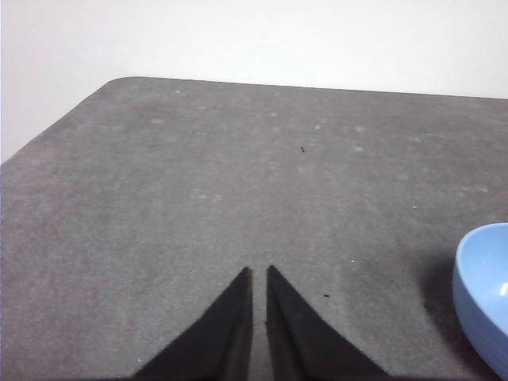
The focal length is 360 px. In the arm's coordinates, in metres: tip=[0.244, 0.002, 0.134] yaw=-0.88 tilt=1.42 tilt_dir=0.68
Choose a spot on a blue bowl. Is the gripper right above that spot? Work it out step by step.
Blue bowl: at (486, 294)
Spot straight below the gripper: below the image
Gap right in the image ≈ 0.169 m
Gap up in the image ≈ 0.101 m
Image right, in the arm's axes = (cos(yaw), sin(yaw)) = (cos(-0.88), sin(-0.88)) = (0.637, -0.771)
Image up, in the arm's axes = (-sin(yaw), cos(yaw)) = (0.771, 0.637)
Move = gap right · image right + gap up · image up = 0.169 · (0.637, -0.771) + 0.101 · (0.771, 0.637) = (0.186, -0.066) m
Goal = tip + move = (0.244, 0.002) + (0.186, -0.066) = (0.430, -0.064) m
Length of the move = √(0.186² + (-0.066)²) = 0.197 m
Lined up (within 0.02 m)? 0.197 ≥ 0.02, so no
